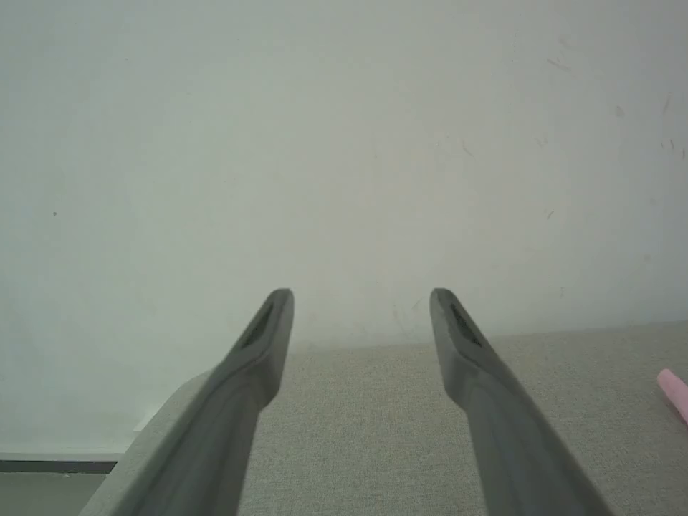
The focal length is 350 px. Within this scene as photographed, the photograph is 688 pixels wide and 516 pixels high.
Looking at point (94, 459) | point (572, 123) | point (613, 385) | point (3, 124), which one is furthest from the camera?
point (94, 459)

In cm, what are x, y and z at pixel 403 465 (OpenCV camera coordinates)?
(4.7, 16.5, 27.9)

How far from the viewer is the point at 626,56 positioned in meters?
0.40

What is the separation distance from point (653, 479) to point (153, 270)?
25.93 inches

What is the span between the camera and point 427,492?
0.829 ft

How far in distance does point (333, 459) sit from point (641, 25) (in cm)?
60.3

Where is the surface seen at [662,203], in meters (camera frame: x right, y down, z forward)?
(0.465, -0.080, 0.467)

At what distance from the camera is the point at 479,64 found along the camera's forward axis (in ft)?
1.41

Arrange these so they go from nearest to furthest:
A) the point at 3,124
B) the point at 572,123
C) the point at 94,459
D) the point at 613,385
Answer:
the point at 613,385
the point at 572,123
the point at 3,124
the point at 94,459

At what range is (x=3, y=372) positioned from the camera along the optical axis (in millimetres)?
726

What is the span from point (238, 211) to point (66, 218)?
279 mm

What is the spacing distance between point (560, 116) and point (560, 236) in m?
0.17

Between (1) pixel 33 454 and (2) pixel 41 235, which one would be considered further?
(1) pixel 33 454

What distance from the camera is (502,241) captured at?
51.6cm

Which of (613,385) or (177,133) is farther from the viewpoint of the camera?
(177,133)

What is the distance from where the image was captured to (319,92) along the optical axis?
1.528 ft

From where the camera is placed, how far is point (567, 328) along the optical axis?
1.831 ft

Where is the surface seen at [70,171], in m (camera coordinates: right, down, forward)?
(-0.407, -0.129, 0.545)

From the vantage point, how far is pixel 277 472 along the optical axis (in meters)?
0.30

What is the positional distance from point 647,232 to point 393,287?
0.39 metres

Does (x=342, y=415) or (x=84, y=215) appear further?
(x=84, y=215)

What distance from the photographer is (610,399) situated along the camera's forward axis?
0.967 ft

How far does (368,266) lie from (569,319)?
34.5cm
